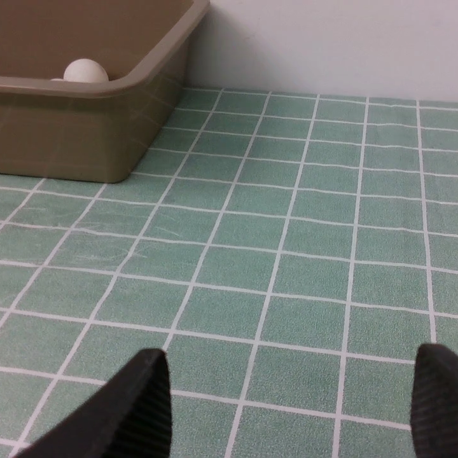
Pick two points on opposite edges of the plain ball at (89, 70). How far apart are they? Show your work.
Actual size ≈ 3.5 cm
Edge pixels: (65, 70), (105, 70)
Apparent size = 105 − 65 = 40 px
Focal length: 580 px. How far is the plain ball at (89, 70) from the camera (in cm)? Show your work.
Depth = focal length × actual size / apparent size = 580 × 3.5 / 40 = 50.8 cm
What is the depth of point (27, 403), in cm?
28.5
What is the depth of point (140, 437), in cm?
9.3
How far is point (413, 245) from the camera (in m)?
0.39
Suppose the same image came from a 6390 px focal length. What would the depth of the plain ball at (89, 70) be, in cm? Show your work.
Depth = focal length × actual size / apparent size = 6390 × 3.5 / 40 = 559.1 cm
